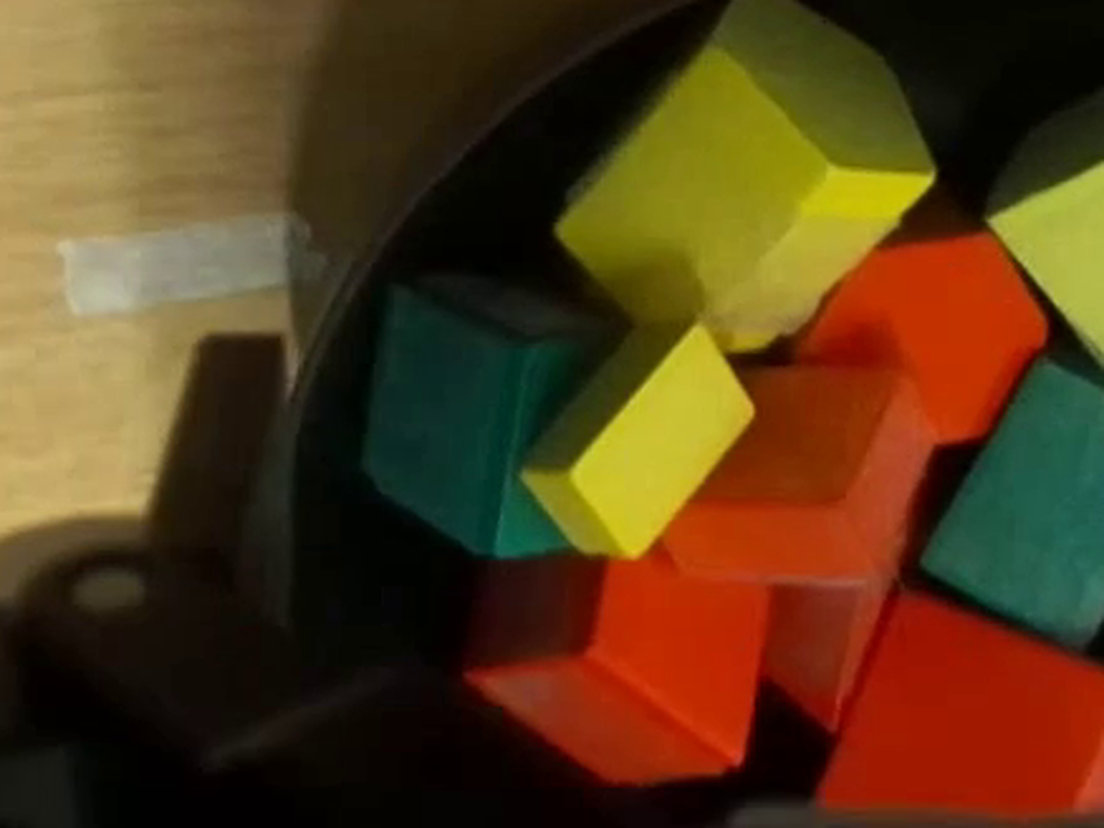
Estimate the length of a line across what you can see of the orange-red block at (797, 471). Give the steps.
Real size ≈ 3.1 cm
Endpoints: (793, 578), (801, 366)
Apparent size = √((801 − 793)² + (578 − 366)²) = 212 px
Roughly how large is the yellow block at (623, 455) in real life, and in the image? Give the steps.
Real size ≈ 3.3 cm
Endpoints: (563, 531), (713, 344)
Apparent size = √((713 − 563)² + (531 − 344)²) = 240 px
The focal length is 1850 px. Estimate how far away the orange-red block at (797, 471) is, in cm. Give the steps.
Depth = focal length × real size / apparent size = 1850 × 3.1 / 212 = 27.1 cm
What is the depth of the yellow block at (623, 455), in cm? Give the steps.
Depth = focal length × real size / apparent size = 1850 × 3.3 / 240 = 25.4 cm
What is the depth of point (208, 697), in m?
0.102
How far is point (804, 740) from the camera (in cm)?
30.6
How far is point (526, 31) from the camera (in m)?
0.286
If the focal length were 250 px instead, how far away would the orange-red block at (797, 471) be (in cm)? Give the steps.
Depth = focal length × real size / apparent size = 250 × 3.1 / 212 = 3.7 cm
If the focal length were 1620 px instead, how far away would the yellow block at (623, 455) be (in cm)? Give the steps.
Depth = focal length × real size / apparent size = 1620 × 3.3 / 240 = 22.3 cm
